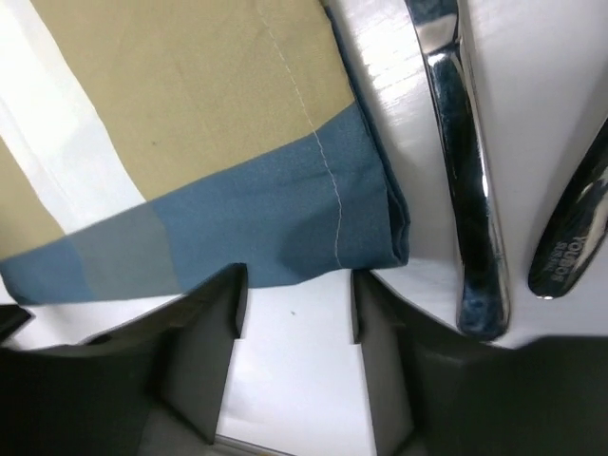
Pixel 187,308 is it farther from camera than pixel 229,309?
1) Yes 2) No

2

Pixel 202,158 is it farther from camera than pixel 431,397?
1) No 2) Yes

2

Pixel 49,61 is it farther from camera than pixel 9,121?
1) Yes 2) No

2

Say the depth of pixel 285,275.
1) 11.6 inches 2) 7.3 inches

2

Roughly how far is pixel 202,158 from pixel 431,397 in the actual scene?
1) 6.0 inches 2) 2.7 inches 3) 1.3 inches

1

